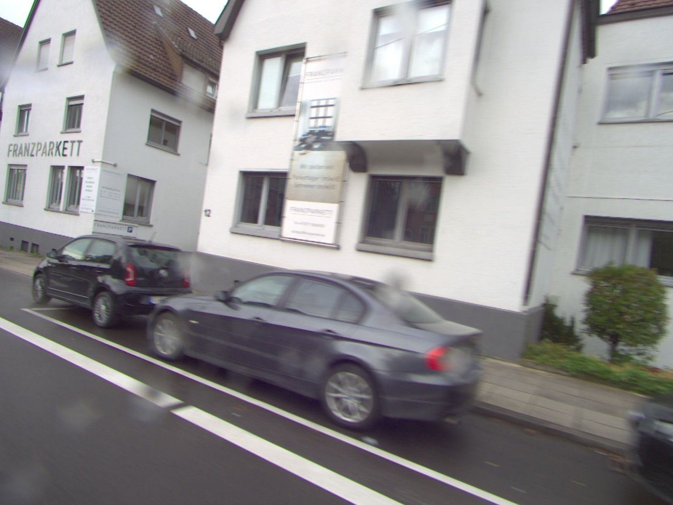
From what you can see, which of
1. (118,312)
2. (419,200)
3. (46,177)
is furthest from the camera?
(46,177)

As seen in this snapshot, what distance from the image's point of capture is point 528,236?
7.69 metres

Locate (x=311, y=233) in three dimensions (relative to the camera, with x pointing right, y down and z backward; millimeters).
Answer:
(-612, -436, -10057)

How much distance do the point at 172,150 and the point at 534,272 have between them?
15.5 metres

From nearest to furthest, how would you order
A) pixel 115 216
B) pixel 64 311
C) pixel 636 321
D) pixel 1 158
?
pixel 64 311 < pixel 636 321 < pixel 115 216 < pixel 1 158

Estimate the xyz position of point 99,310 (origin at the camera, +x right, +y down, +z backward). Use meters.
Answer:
(-3.93, 0.92, -6.69)

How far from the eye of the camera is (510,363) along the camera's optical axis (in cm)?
755

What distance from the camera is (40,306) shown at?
25.4ft

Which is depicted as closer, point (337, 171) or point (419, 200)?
point (337, 171)

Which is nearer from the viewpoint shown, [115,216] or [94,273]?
[94,273]

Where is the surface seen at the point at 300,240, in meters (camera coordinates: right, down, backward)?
(-0.91, -0.29, -10.34)

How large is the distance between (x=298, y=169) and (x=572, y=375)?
714 centimetres

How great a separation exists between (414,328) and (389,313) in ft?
0.89

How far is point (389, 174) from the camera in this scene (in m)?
9.22

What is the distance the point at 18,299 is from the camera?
7.95 m

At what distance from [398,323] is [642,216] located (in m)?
10.2

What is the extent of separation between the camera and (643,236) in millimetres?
11372

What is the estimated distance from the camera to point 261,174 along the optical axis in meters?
11.3

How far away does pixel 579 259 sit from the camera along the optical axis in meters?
11.7

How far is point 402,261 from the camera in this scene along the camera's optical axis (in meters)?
8.89

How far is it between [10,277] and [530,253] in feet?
43.4

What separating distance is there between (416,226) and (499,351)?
5.91 m

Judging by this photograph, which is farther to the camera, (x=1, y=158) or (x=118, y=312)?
(x=1, y=158)
